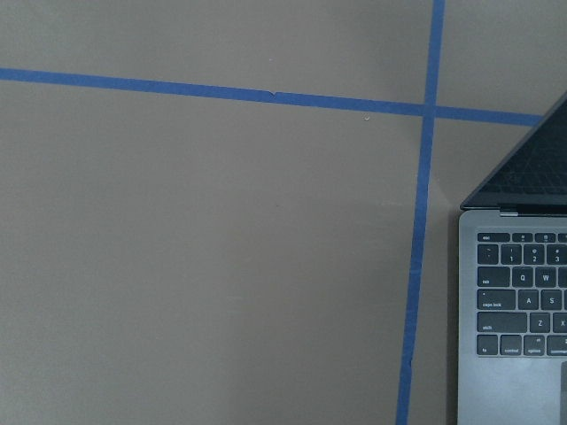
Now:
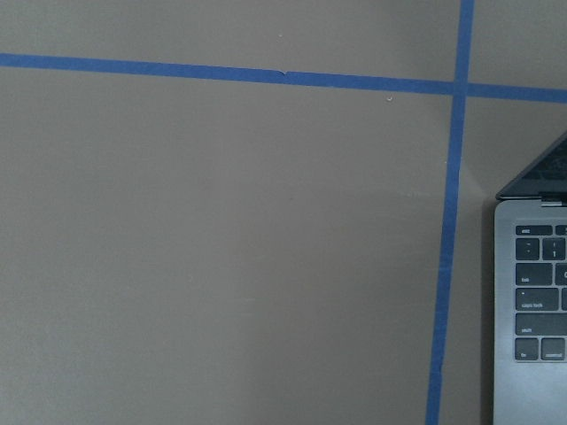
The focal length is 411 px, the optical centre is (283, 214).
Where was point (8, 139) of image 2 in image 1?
[17, 146]
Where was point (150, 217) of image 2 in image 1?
[147, 220]
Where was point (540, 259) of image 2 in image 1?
[499, 263]
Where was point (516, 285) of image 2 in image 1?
[478, 286]
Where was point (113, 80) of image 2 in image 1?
[117, 95]
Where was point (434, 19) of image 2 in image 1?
[406, 50]
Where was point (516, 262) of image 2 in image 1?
[478, 266]
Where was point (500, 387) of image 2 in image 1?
[464, 380]
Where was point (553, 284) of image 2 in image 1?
[510, 286]
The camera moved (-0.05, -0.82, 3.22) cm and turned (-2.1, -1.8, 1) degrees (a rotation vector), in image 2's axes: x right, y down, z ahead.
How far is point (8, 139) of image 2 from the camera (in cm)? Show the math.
Match in image 1: (17, 146)
Lens distortion: small
Without the rotation = (17, 146) rotated by (2.1, 1.8, -1) degrees = (32, 136)
Shift in x = 32 − 8 = 24 px
Pixels from centre = 32 − 283 = -251 px
Depth = (focal length × move right − pixels from centre × move ahead) / shift = (411 × (-0.05) − (-251) × 3.22) / 24 = (-20.55 − (-808.22)) / 24 = 787.67 / 24 = 32.8 cm
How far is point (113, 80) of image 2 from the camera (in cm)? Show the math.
Match in image 1: (117, 95)
Lens distortion: small
Without the rotation = (117, 95) rotated by (2.1, 1.8, -1) degrees = (128, 83)
Shift in x = 128 − 113 = 15 px
Pixels from centre = 128 − 283 = -155 px
Depth = (focal length × move right − pixels from centre × move ahead) / shift = (411 × (-0.05) − (-155) × 3.22) / 15 = (-20.55 − (-499.1)) / 15 = 478.55 / 15 = 31.9 cm
